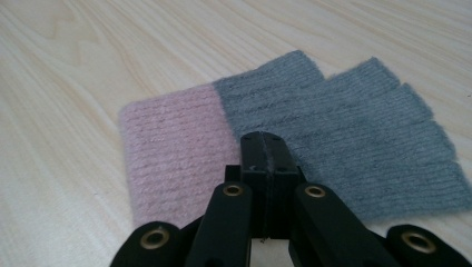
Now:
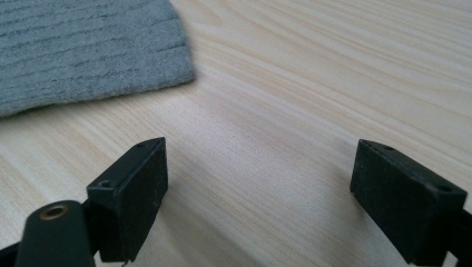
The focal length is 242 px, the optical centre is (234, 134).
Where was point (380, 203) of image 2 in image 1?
on the gripper
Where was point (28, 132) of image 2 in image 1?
out of view
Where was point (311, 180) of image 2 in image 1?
out of view
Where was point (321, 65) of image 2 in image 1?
out of view
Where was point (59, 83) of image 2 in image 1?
out of view
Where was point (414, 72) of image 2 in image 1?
out of view
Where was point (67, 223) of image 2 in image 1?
on the gripper
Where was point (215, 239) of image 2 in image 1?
out of view
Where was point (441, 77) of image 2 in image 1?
out of view
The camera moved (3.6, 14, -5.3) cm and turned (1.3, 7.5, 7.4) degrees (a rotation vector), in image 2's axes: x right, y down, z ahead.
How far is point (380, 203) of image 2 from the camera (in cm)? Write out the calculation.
Same point in image 1: it moves with the camera, so can't triangulate
Estimated depth ~ 7.5 cm
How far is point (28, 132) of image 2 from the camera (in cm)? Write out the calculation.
Same point in image 1: out of view, so can't triangulate
Estimated depth ~ 11.7 cm
